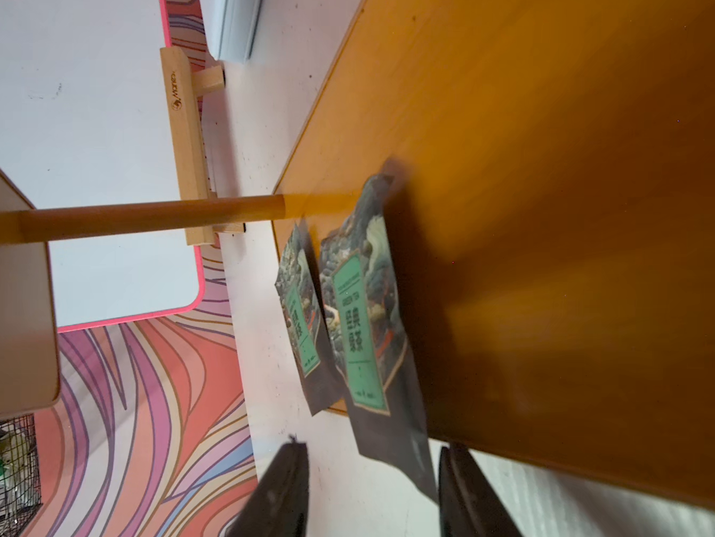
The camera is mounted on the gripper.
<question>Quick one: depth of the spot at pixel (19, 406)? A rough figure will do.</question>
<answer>Looks like 15 centimeters.</answer>
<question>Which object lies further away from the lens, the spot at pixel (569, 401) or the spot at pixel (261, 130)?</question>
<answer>The more distant is the spot at pixel (261, 130).</answer>
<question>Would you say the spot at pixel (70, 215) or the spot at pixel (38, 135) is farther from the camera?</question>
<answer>The spot at pixel (38, 135) is further away.</answer>
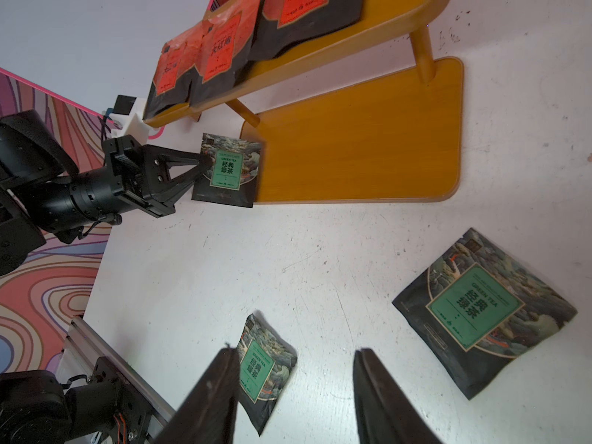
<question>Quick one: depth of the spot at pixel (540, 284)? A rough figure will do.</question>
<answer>Looks like 17 centimeters.</answer>
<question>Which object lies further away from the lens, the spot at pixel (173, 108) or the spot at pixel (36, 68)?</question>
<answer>The more distant is the spot at pixel (36, 68).</answer>
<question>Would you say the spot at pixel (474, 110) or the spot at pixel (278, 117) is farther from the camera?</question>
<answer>The spot at pixel (278, 117) is further away.</answer>
